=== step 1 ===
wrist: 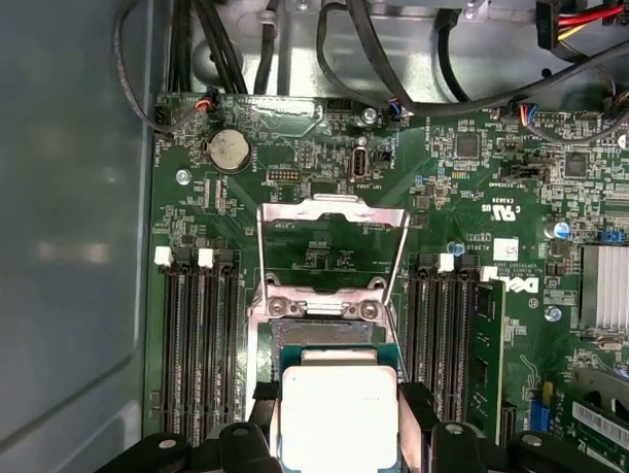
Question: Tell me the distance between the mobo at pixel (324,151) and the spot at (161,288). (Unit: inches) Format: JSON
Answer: {"estimate_in": 4.3}

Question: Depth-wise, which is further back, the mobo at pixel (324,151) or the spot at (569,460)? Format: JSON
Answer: {"estimate": "mobo at pixel (324,151)"}

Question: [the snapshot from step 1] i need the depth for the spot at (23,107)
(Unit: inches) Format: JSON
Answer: {"estimate_in": 4.6}

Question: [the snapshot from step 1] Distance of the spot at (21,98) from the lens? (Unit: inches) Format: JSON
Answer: {"estimate_in": 4.6}

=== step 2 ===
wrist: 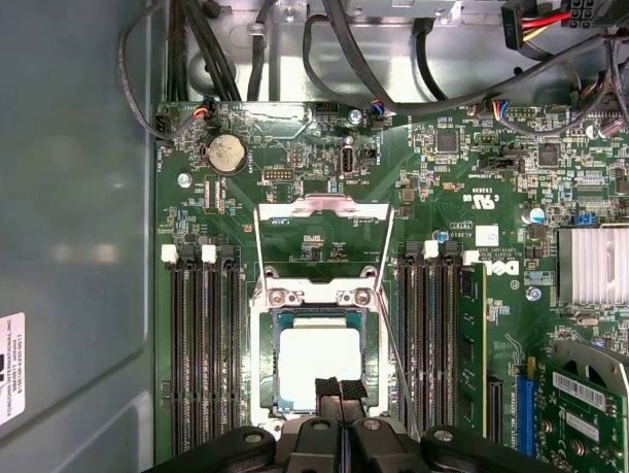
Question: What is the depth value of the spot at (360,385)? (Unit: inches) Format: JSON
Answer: {"estimate_in": 6.0}

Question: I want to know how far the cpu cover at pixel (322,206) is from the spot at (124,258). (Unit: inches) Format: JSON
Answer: {"estimate_in": 4.0}

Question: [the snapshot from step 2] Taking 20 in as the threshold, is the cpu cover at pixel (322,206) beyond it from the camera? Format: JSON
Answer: {"estimate": false}

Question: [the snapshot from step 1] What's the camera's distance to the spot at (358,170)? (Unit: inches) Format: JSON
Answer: {"estimate_in": 7.9}

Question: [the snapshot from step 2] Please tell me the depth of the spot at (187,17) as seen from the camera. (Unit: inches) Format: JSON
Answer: {"estimate_in": 9.2}

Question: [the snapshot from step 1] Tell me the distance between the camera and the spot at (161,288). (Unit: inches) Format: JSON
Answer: {"estimate_in": 8.1}

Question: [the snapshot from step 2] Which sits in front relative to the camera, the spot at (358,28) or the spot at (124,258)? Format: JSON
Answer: {"estimate": "spot at (124,258)"}

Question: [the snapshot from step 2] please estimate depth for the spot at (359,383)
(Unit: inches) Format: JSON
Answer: {"estimate_in": 6.1}

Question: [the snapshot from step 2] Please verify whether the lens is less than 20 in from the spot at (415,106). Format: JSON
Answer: {"estimate": true}

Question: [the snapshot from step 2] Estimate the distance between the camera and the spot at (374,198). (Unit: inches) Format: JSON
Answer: {"estimate_in": 8.9}

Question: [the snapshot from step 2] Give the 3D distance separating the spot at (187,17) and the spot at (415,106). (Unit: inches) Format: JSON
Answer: {"estimate_in": 5.5}

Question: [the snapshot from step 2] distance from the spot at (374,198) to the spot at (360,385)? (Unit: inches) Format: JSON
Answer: {"estimate_in": 4.2}

